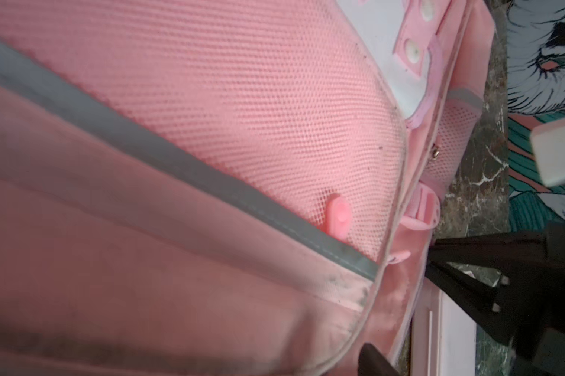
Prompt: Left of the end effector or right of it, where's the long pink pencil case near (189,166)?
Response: left

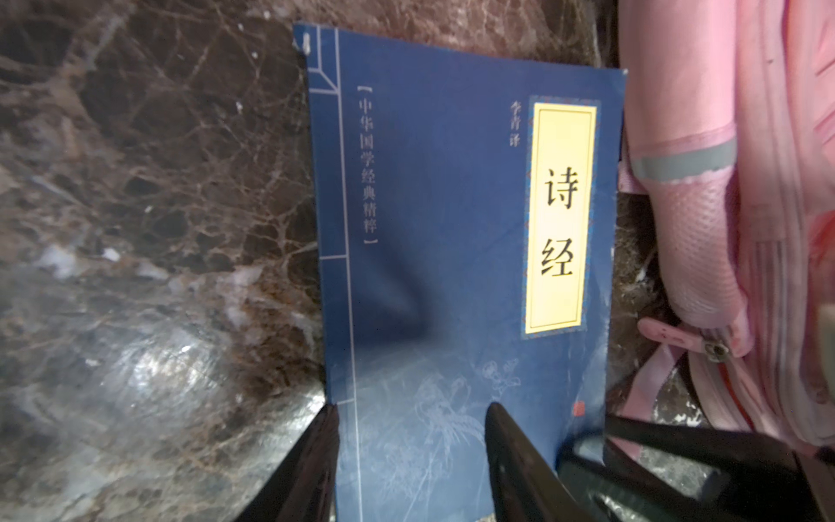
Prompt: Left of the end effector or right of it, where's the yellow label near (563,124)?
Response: right

